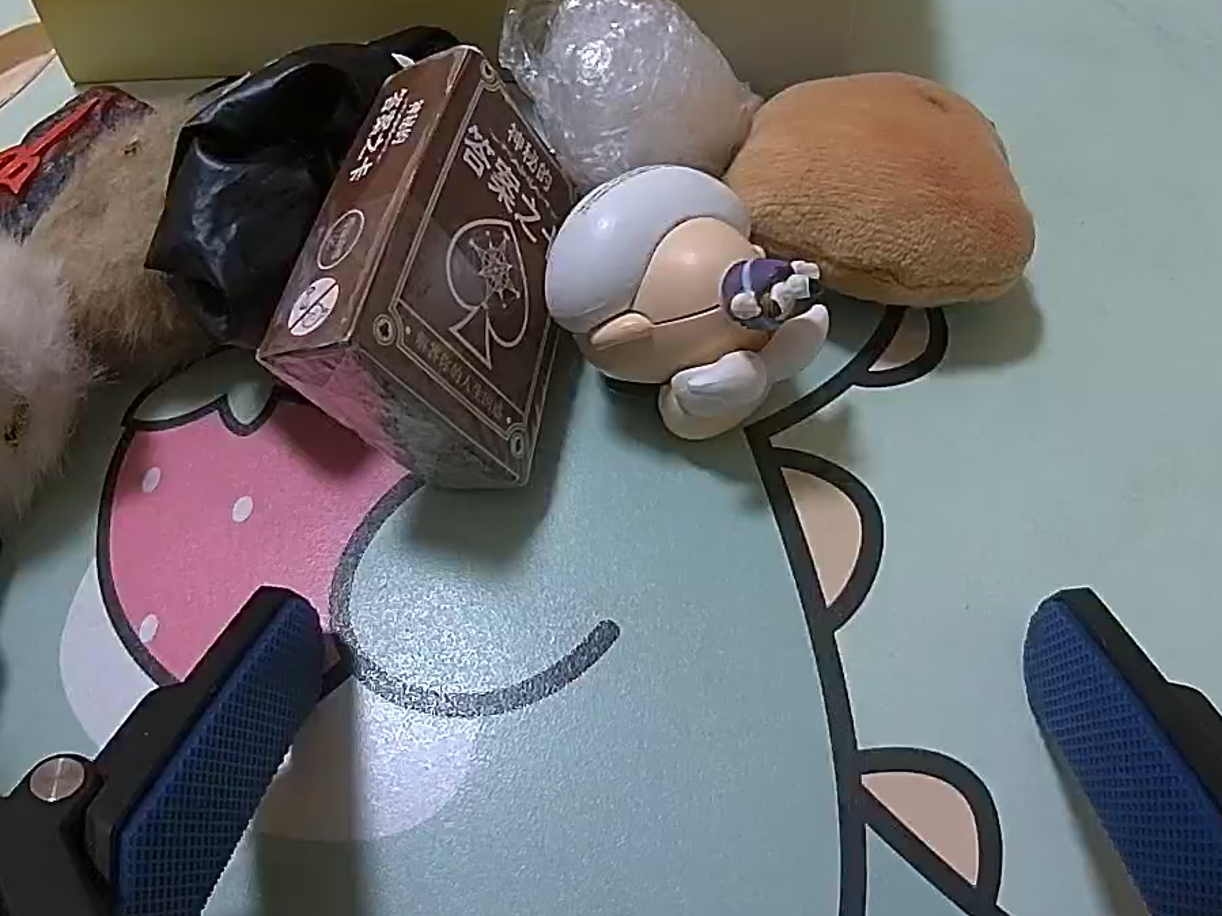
Query: Is more or less of the tan plush bun found on the photo's left half than on its right half?
Result: less
Query: Would swinging the camera right bring the tan plush bun closer to the middle of the image?
Result: yes
